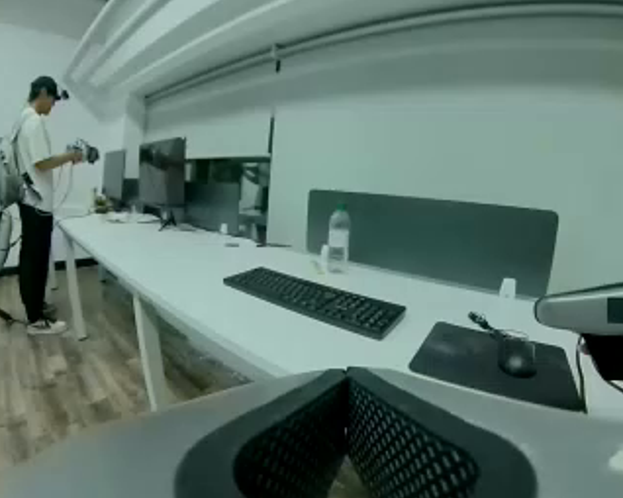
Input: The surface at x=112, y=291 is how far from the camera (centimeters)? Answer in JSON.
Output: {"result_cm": 257.5}
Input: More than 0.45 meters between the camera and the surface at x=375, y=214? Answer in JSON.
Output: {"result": true}
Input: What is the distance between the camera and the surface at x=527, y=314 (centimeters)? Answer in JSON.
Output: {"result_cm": 58.3}
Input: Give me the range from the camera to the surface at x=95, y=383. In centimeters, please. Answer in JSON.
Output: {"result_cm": 135.1}
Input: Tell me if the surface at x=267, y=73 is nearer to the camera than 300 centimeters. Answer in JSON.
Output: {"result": true}
